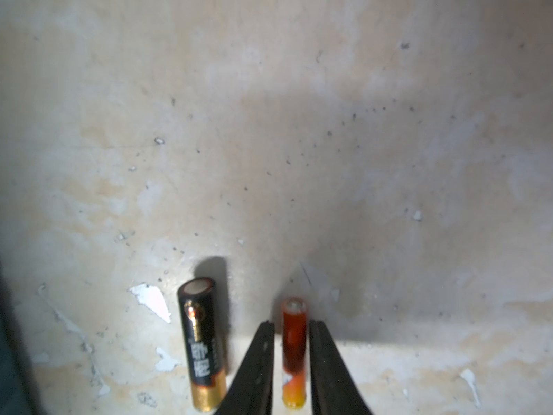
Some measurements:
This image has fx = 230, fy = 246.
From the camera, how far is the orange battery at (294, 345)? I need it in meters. Roughly 0.090m from the viewpoint.
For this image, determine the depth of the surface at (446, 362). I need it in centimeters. Roughly 10.0cm from the viewpoint.
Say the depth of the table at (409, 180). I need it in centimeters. That's 8.5cm.
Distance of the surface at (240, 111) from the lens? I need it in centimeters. Maybe 8.3cm.
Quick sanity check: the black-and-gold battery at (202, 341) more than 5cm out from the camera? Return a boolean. true
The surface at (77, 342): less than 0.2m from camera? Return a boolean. true
